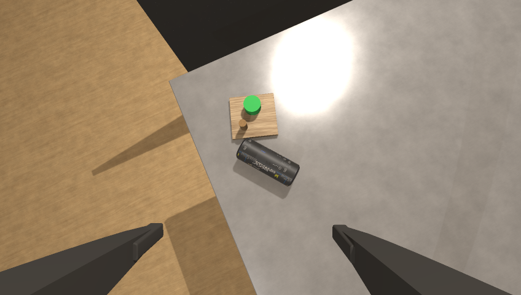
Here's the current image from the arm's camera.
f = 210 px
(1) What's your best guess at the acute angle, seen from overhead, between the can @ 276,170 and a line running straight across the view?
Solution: 29 degrees
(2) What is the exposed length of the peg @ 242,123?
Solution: 0.03 m
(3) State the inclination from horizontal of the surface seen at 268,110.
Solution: 0 degrees
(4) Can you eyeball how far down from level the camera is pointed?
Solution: 80 degrees
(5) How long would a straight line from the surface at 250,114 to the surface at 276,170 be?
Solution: 0.15 m
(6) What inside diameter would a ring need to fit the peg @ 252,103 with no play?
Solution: 0.04 m
